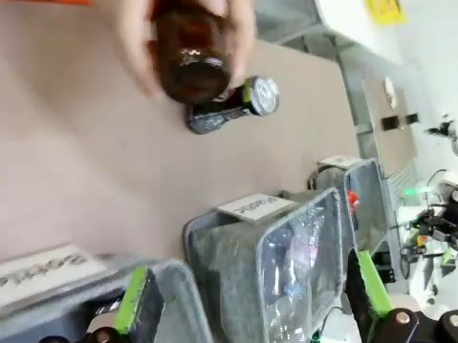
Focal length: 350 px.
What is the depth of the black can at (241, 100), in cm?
49.1
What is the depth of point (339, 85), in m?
1.015
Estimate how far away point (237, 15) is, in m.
0.241
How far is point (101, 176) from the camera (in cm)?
37.9
